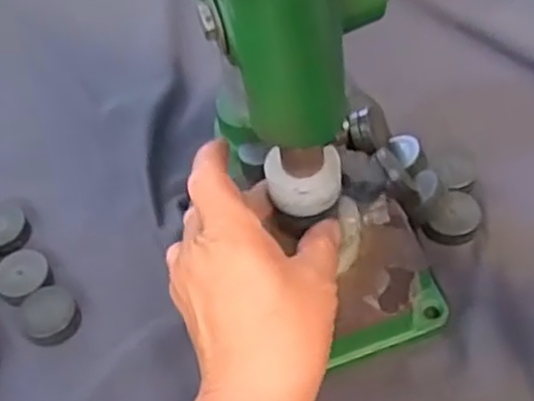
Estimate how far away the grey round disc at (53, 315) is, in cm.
43.6
